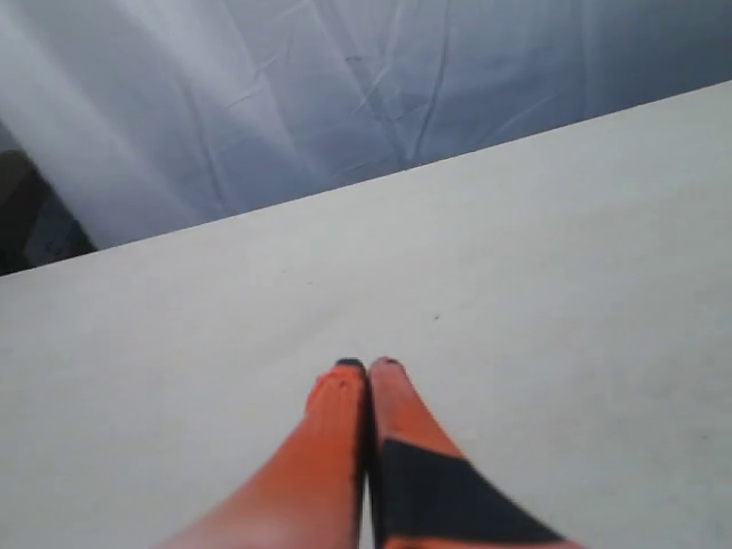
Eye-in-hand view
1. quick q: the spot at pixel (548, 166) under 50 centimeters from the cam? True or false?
false
